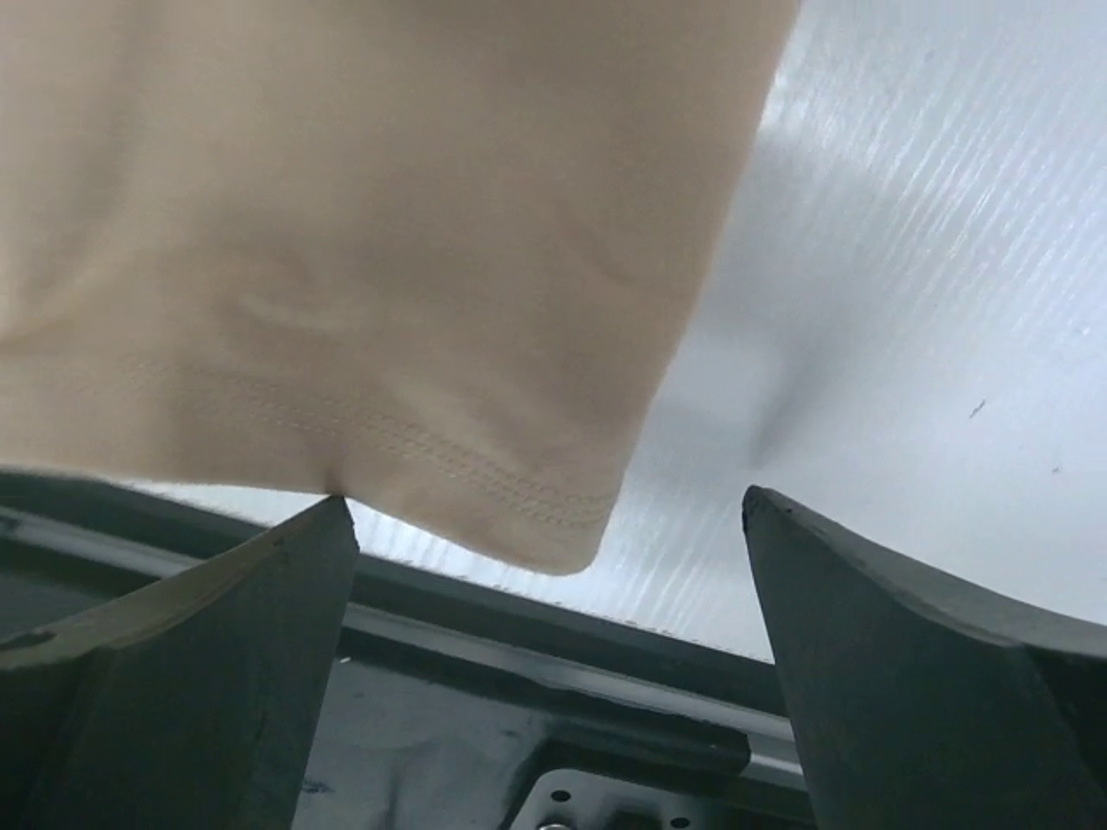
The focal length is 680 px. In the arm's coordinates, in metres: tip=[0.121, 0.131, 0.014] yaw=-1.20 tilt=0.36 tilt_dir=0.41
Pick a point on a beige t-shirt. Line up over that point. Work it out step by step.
Beige t-shirt: pixel (374, 251)
Spot straight below the gripper: (552, 498)
Error right in the picture ~ -0.034 m
Error up in the picture ~ 0.054 m
Picture right, in the arm's axes = (cos(yaw), sin(yaw)) = (cos(-1.20), sin(-1.20)) = (0.362, -0.932)
Picture up, in the arm's axes = (-sin(yaw), cos(yaw)) = (0.932, 0.362)
Move = error right * picture right + error up * picture up = -0.034 * (0.362, -0.932) + 0.054 * (0.932, 0.362) = (0.038, 0.051) m
New position = tip + move = (0.121, 0.131) + (0.038, 0.051) = (0.159, 0.182) m
Distance to move = sqrt(0.038**2 + 0.051**2) = 0.064 m
Lined up to begin with (within 0.02 m)? 0.064 >= 0.02, so no
